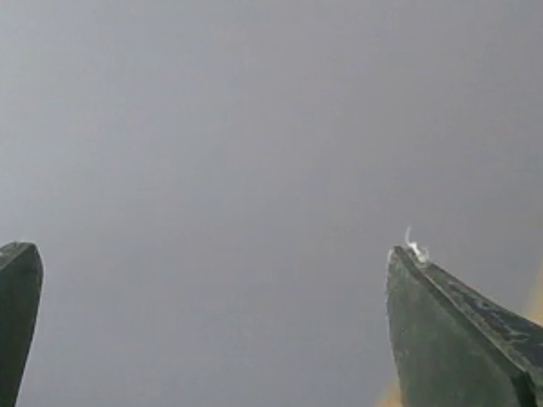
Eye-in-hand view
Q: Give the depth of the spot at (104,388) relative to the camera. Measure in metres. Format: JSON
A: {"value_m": 0.673}
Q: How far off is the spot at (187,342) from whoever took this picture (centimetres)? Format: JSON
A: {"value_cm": 63.3}
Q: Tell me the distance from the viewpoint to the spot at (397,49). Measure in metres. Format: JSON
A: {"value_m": 0.486}
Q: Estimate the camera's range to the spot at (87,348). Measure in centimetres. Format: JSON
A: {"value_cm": 65.2}
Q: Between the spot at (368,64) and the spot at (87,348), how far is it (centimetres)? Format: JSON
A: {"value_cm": 36.6}
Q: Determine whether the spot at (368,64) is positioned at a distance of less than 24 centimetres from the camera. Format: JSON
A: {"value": false}
